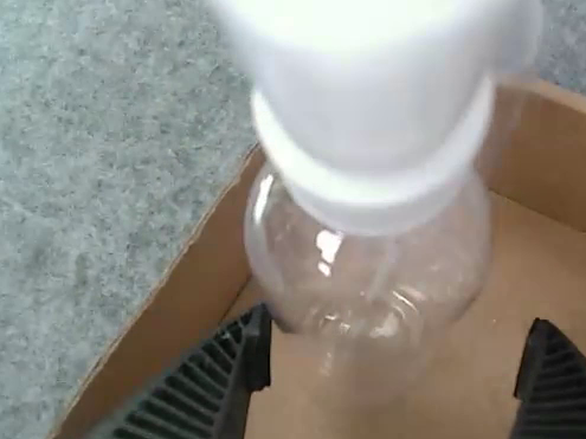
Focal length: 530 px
Q1. Is point x=371, y=425 nearer to the point the photo was taken from than point x=218, y=419? Answer yes or no.
A1. No.

Q2. Is point x=503, y=249 nearer to the point the photo was taken from than point x=147, y=369? Answer yes or no.
A2. No.

Q3. Is point x=436, y=434 nearer to the point the photo was taken from than point x=195, y=103? Answer yes or no.
A3. Yes.

Q4. what's the real distance point x=371, y=425 to point x=503, y=249
A rough figure will do.
A4. 72 mm.

Q5. Range to point x=88, y=305? A rough figure will do.
A5. 180 mm.

Q6. How much is the distance from point x=88, y=305 to point x=195, y=103? A rough figure will do.
A6. 86 mm.

Q7. How far does point x=218, y=419 sit from point x=436, y=434? A rough figure will do.
A7. 90 mm.

